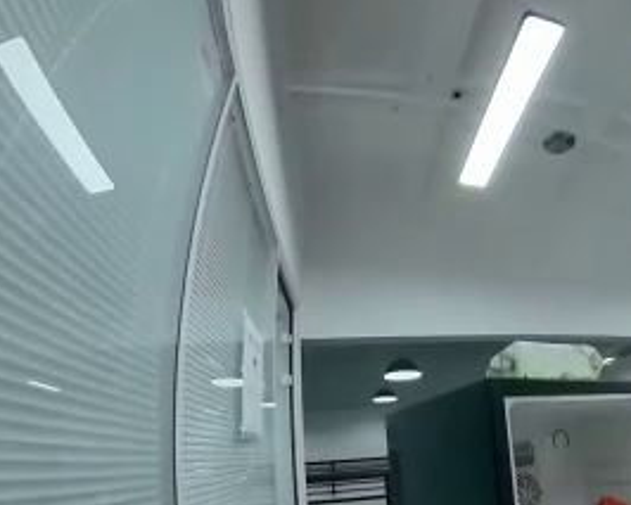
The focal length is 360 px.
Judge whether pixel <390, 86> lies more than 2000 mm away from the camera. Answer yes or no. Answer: yes
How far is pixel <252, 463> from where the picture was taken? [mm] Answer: around 1343 mm
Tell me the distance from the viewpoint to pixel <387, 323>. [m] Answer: around 3.14 m
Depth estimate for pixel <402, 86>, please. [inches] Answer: around 109 in
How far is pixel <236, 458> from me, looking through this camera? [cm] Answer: around 116 cm
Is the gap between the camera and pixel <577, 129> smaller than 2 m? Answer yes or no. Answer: no
